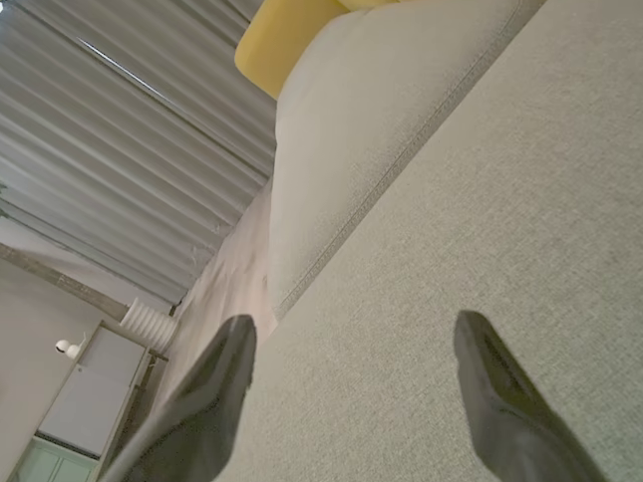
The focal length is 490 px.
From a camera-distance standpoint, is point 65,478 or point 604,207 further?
point 65,478

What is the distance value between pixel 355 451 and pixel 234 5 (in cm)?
372.3

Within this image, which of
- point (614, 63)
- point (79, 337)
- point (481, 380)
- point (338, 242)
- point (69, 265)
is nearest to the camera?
point (481, 380)

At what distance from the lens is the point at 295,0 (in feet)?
8.710

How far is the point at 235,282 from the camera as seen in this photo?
279.7 cm

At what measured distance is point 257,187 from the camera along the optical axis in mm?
3990

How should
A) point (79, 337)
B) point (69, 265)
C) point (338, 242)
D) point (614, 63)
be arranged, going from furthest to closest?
point (69, 265) → point (79, 337) → point (338, 242) → point (614, 63)

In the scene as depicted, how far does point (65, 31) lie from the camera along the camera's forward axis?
11.503 feet

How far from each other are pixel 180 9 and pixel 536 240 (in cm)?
376.3

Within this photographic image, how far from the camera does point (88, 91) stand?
3.661m

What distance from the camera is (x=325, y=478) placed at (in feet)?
0.834

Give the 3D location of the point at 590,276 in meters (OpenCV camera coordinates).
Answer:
(0.108, 0.014, 0.190)

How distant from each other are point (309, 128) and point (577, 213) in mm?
932

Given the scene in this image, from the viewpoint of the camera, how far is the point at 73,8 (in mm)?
3460

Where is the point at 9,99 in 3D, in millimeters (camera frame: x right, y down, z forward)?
(-2203, -998, 3651)

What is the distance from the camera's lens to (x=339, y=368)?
0.307 metres

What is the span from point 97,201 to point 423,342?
13.663 feet

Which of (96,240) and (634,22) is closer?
(634,22)

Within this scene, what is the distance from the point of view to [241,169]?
393.7cm

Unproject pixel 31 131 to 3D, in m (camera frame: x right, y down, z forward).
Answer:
(-2.112, -0.789, 3.751)

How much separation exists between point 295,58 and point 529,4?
2.363 meters
